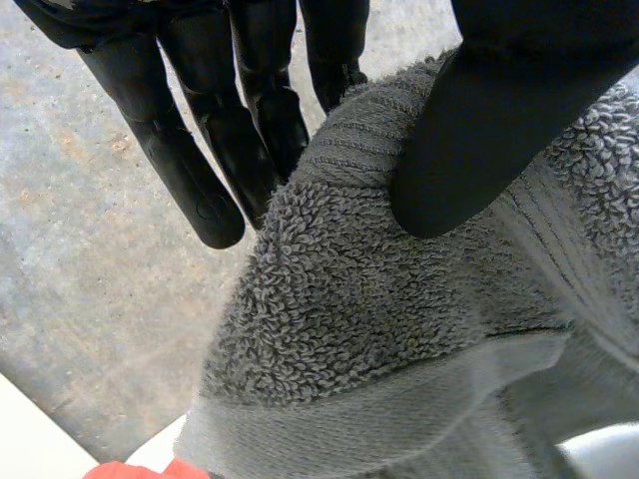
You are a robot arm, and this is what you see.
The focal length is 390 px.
- Report the depth value at the point at (128,277).
- 0.593 metres
- Range to the point at (61,235)?
- 0.554 metres
- From the camera, how far is the point at (22,383)?
- 0.569 metres
- depth from camera for the point at (34,332)
- 0.563 metres
- Where along the depth axis is the point at (169,344), counting from the camera?
- 0.632 metres
